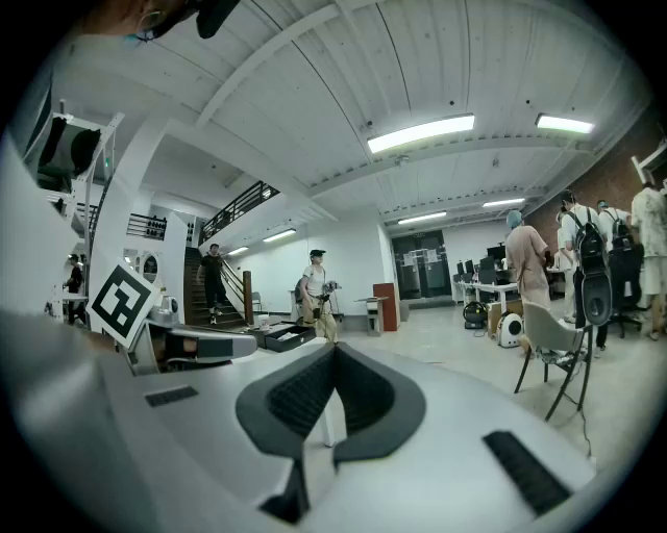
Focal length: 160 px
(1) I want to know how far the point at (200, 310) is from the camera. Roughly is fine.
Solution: Approximately 275 cm.
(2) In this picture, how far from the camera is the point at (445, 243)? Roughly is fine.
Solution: Approximately 446 cm.
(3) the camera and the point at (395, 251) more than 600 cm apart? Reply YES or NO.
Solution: NO.
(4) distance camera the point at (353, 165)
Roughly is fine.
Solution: Approximately 226 cm.
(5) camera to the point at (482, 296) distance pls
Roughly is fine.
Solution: Approximately 244 cm.
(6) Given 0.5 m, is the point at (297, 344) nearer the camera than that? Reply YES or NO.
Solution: NO.
